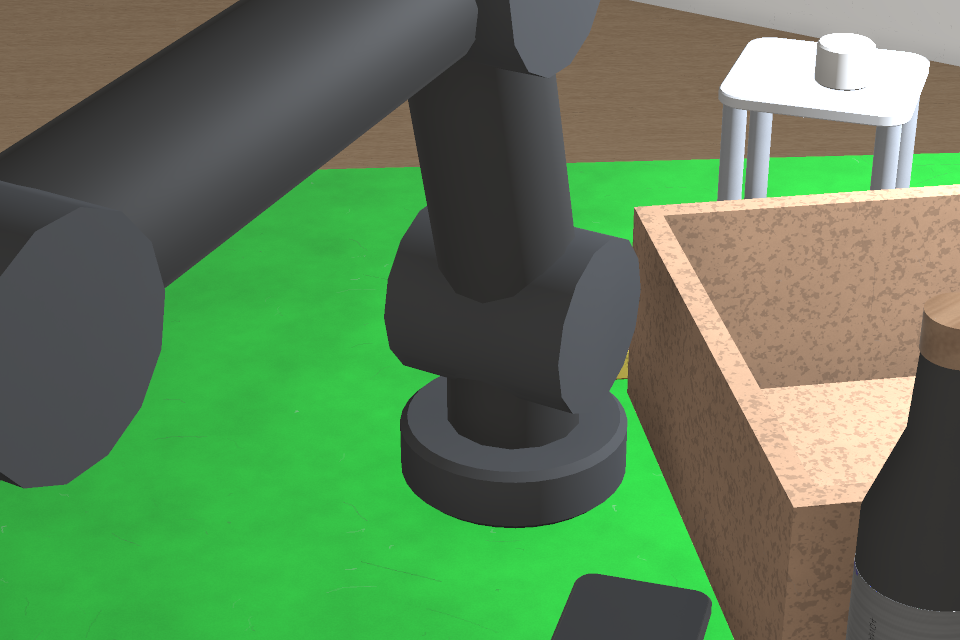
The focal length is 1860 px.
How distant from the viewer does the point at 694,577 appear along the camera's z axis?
93.4cm

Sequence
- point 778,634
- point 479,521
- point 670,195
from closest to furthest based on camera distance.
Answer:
point 778,634 → point 479,521 → point 670,195

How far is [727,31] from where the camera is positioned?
12.211 feet

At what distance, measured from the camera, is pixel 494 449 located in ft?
3.198

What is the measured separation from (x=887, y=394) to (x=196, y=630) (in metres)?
0.431

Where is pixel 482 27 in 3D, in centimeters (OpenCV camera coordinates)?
(0.1, -12.5, 79.8)

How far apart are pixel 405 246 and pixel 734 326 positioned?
0.220 m

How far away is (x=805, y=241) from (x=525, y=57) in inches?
11.79

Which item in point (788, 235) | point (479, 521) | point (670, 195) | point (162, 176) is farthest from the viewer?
point (670, 195)

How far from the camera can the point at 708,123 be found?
330.2 cm

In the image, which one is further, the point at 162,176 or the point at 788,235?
the point at 788,235

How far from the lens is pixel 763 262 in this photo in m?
1.050

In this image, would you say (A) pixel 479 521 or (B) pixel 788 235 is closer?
(A) pixel 479 521

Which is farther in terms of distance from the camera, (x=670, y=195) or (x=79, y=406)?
(x=670, y=195)

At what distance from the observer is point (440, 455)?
0.970m

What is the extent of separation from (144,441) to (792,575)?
414 mm

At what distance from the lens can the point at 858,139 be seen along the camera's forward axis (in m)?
3.234

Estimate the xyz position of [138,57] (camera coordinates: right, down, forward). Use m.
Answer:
(-0.662, -0.509, 3.610)

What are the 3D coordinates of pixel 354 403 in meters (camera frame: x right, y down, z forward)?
(-0.073, 0.049, 1.084)

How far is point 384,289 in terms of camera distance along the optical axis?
1211 millimetres

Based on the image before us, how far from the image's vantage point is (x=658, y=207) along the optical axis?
103.6cm

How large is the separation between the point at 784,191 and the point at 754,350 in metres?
0.293

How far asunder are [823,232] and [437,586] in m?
0.305
